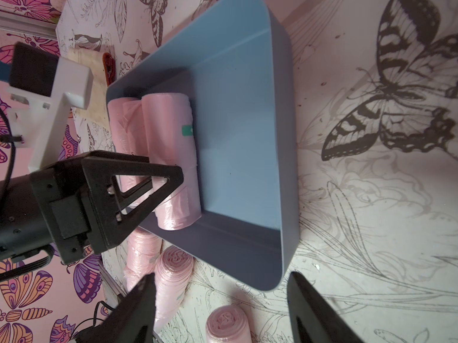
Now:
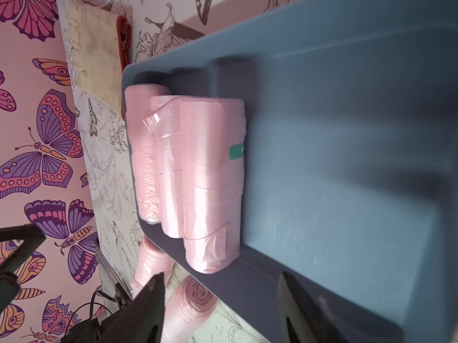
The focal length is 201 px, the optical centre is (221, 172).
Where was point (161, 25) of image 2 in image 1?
[133, 56]
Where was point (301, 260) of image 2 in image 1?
[239, 207]
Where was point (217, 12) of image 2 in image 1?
[165, 38]
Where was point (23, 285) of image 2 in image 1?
[31, 305]
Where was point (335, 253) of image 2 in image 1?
[255, 193]
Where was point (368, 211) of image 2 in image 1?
[266, 154]
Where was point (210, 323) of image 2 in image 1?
[192, 297]
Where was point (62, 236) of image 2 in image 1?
hidden
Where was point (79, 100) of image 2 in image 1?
[80, 127]
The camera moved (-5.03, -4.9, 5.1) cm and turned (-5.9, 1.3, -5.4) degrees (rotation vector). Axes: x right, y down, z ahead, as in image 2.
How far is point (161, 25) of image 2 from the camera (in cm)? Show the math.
In image 1: (133, 56)
Lens distortion: small, but non-square pixels can throw off triangulation
Estimated depth ≈ 22.0 cm
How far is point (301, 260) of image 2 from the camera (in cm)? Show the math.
In image 1: (239, 207)
Lens distortion: small, but non-square pixels can throw off triangulation
Estimated depth ≈ 15.3 cm
